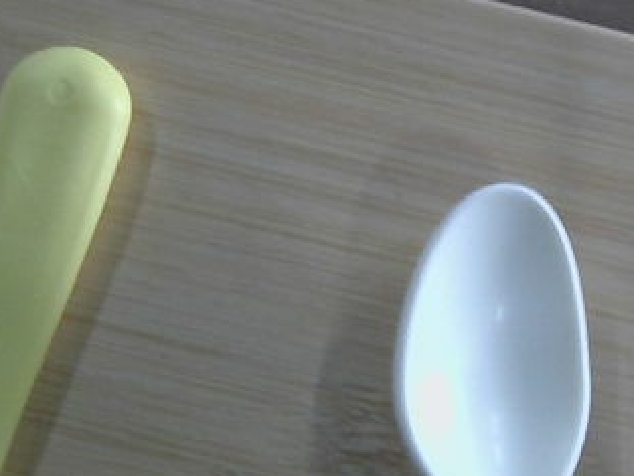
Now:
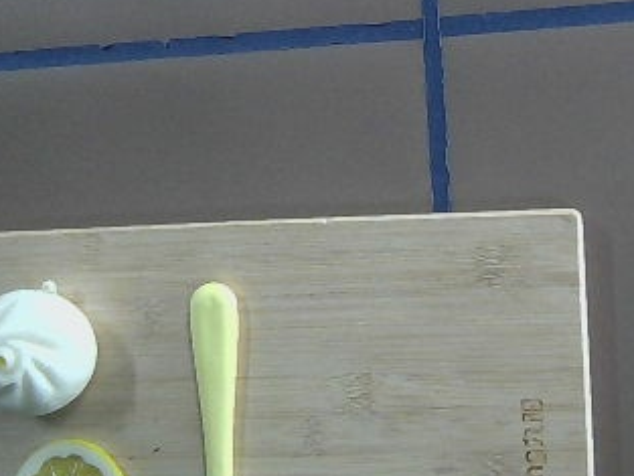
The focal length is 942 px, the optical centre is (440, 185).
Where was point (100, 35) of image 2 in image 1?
out of view
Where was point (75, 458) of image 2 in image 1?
out of view
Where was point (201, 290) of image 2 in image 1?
[44, 59]
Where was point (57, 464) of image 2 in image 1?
out of view
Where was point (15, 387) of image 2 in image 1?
out of view
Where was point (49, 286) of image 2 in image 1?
out of view
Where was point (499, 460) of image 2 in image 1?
out of view
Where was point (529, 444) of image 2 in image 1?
out of view
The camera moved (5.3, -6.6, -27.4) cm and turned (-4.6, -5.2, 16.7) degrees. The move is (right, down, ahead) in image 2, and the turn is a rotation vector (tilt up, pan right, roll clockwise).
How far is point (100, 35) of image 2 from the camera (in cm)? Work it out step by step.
In image 1: out of view, so can't triangulate
Depth by eye ~ 47.3 cm
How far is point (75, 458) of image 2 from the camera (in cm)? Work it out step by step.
In image 1: out of view, so can't triangulate
Depth by eye ~ 44.7 cm
